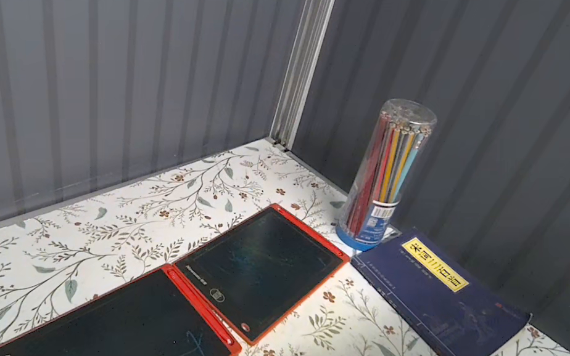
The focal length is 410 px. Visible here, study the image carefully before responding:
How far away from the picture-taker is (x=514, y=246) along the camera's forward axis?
681 mm

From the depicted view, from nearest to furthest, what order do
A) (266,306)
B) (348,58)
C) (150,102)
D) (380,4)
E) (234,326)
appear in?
(234,326) → (266,306) → (150,102) → (380,4) → (348,58)

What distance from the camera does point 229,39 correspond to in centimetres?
67.7

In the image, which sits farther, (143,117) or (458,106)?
(458,106)

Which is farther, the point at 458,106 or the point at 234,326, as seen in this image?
the point at 458,106

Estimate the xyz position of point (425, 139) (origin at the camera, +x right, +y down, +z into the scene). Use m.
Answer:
(0.170, -0.045, 0.575)

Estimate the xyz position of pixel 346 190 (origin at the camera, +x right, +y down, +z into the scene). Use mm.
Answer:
(109, 23, 836)

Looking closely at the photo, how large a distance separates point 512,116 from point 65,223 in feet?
2.049

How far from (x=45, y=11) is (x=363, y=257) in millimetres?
510

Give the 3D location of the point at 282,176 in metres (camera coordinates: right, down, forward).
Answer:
(-0.012, -0.002, 0.754)

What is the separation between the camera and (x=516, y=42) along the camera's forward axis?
617 mm

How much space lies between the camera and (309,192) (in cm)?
73.4

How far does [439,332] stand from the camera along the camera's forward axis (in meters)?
0.550

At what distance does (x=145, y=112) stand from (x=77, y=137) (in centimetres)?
11.4

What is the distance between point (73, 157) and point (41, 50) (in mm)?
156

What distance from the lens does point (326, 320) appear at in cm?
52.2

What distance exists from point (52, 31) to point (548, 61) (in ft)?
2.012

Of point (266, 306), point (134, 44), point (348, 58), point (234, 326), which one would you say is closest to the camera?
point (234, 326)

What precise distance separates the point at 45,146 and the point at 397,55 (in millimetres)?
554

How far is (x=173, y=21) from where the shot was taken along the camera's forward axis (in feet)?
1.886

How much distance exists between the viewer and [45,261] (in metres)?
0.459

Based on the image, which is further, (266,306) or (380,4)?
(380,4)

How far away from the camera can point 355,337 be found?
516 mm
